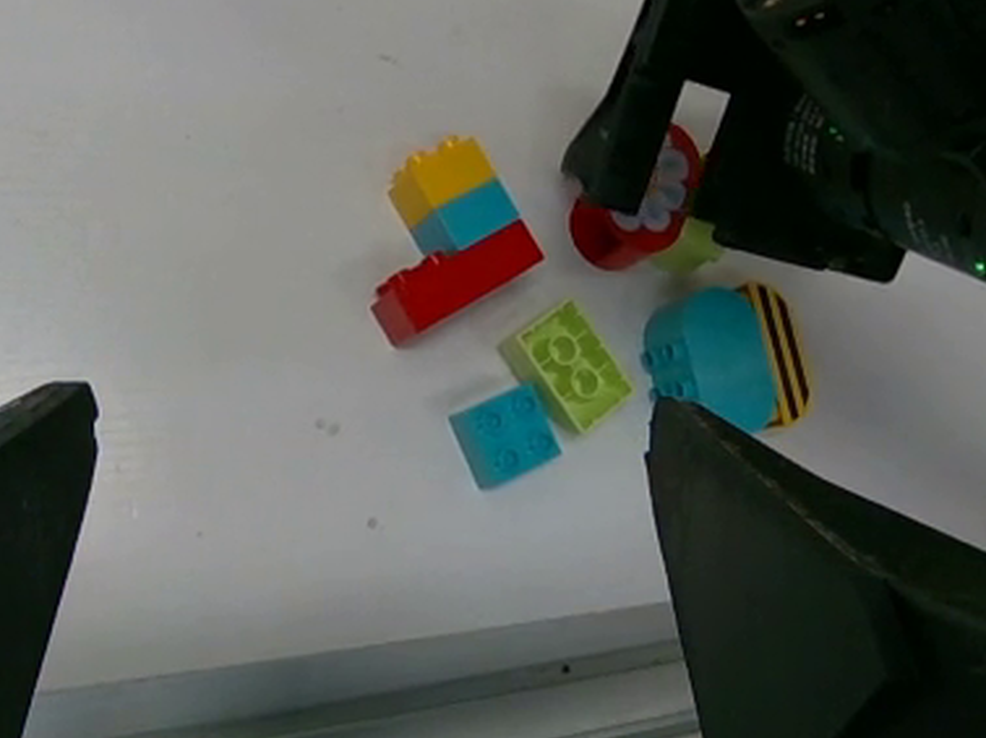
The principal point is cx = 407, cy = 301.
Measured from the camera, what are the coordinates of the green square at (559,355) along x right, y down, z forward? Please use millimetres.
(62, 22, 417)
